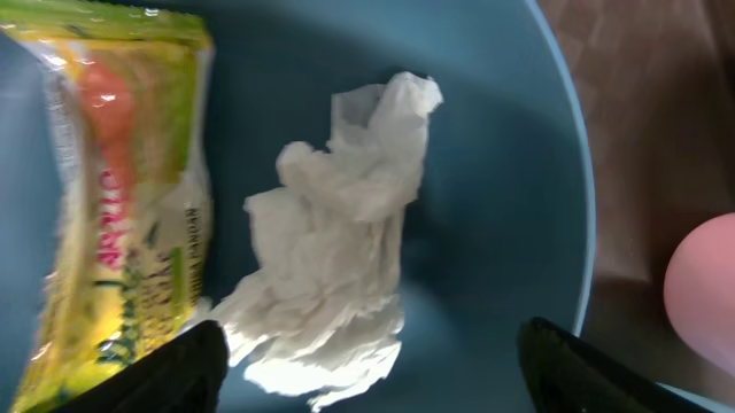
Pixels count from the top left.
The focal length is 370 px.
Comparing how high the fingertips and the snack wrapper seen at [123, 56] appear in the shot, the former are lower.
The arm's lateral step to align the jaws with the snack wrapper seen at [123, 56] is 0.067 m left.
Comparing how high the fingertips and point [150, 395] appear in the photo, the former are higher.
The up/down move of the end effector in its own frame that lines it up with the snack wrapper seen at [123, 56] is 0.065 m up.
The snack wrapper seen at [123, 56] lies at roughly 0.102 m from the camera.
